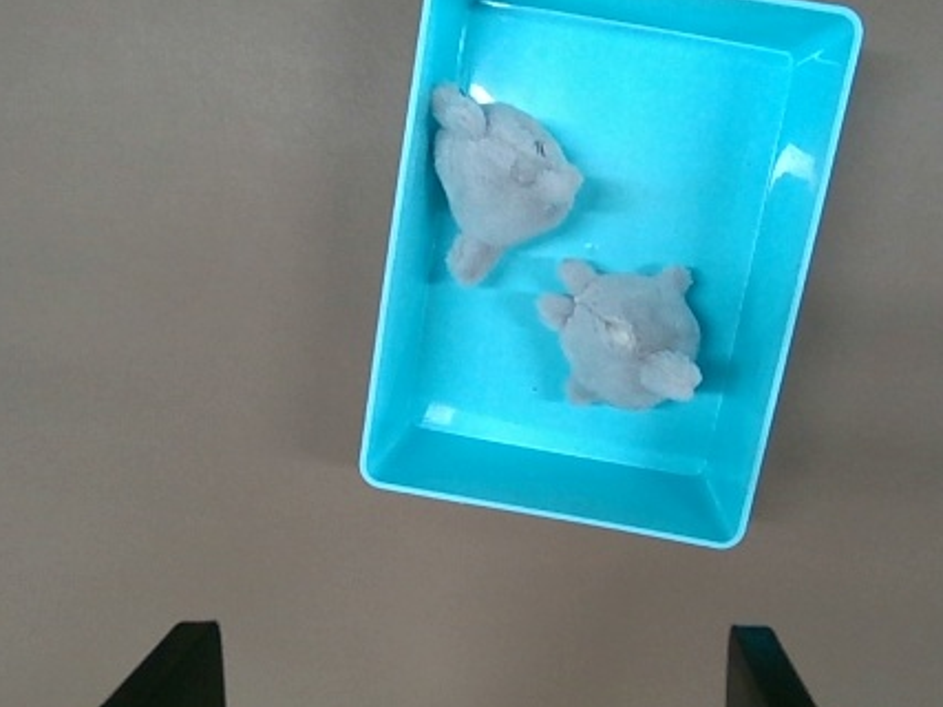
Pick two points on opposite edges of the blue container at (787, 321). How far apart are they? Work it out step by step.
Actual span: about 24.6 cm
Edges: (393, 212), (805, 282)
Span in the image = sqrt((805 - 393)^2 + (282 - 212)^2) = 418 px
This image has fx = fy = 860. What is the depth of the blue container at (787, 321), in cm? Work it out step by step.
Distance from the camera = focal length * actual span / span in the image = 860 * 24.6 / 418 = 50.6 cm
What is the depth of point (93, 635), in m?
0.68
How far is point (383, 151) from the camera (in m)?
0.59
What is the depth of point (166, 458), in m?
0.65
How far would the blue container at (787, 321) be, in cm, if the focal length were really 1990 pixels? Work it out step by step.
Distance from the camera = focal length * actual span / span in the image = 1990 * 24.6 / 418 = 117.1 cm
